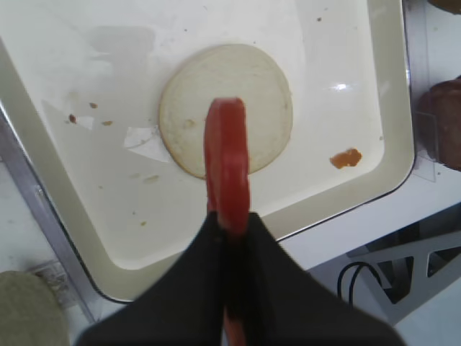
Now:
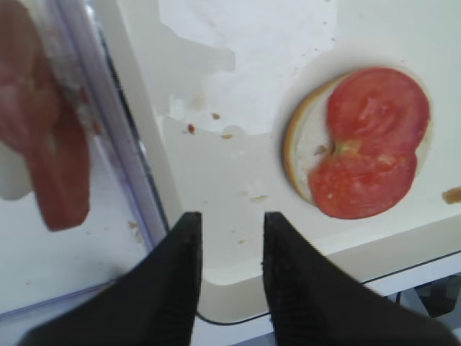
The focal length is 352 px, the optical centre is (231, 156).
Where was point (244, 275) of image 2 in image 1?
[157, 258]
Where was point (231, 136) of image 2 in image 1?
[111, 122]
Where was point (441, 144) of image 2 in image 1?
[312, 115]
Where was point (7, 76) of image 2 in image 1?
out of view
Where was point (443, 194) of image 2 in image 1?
[330, 159]
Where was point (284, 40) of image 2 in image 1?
[139, 35]
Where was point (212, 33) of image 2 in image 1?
[73, 34]
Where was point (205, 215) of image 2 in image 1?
[104, 199]
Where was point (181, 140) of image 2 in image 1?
[66, 129]
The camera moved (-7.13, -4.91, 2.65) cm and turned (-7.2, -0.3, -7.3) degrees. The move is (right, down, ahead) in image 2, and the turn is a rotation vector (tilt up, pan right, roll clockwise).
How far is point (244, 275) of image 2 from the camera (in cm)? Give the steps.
Match in image 1: (157, 258)
Lens distortion: small
With the camera's turn undone = (157, 258) rotated by (7.2, 0.3, 7.3) degrees = (152, 202)
Parallax in x = 152 − 244 = -92 px
Pixels from centre = 152 − 231 = -79 px
Depth = (focal length × move right − pixels from centre × move ahead) ÷ parallax = (352 × (-7.13) − (-79) × 2.65) ÷ (-92) = (-2509.76 − (-209.35)) ÷ (-92) = -2300.41 ÷ (-92) = 25.0 cm
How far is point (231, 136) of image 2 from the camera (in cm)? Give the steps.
Match in image 1: (111, 122)
Lens distortion: small
With the camera's turn undone = (111, 122) rotated by (7.2, 0.3, 7.3) degrees = (119, 61)
Parallax in x = 119 − 231 = -112 px
Pixels from centre = 119 − 231 = -112 px
Depth = (focal length × move right − pixels from centre × move ahead) ÷ parallax = (352 × (-7.13) − (-112) × 2.65) ÷ (-112) = (-2509.76 − (-296.8)) ÷ (-112) = -2212.96 ÷ (-112) = 19.8 cm
